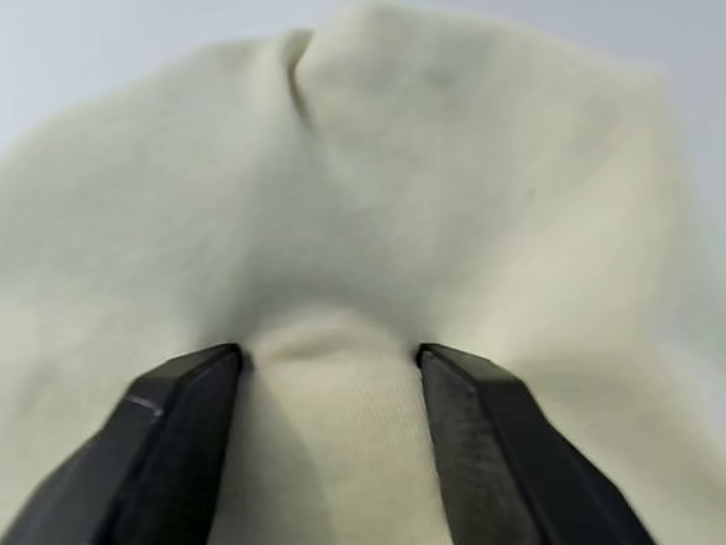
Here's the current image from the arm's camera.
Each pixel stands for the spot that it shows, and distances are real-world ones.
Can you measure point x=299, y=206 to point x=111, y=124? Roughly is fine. about 2 inches
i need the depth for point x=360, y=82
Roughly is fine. about 4 inches
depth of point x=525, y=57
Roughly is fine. about 5 inches
